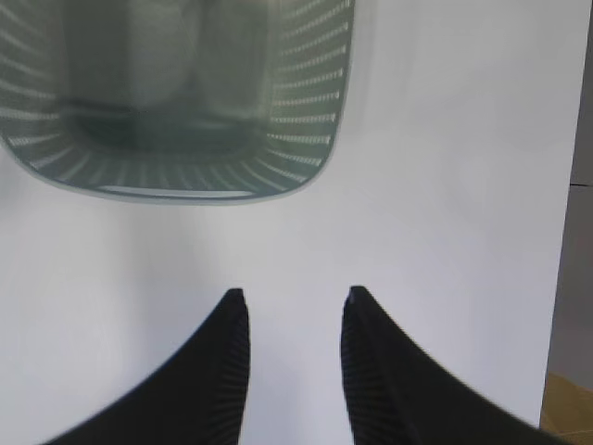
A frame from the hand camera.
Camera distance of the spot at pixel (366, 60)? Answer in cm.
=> about 32.4 cm
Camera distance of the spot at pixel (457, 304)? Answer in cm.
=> about 37.3 cm
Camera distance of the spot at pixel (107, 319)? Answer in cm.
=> about 28.3 cm
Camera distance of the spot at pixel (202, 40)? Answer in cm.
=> about 28.5 cm
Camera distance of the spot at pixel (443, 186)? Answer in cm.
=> about 35.7 cm
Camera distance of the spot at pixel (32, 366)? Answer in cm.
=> about 27.1 cm
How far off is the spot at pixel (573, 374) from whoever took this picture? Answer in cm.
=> about 95.9 cm
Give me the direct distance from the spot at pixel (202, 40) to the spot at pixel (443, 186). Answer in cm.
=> about 20.8 cm
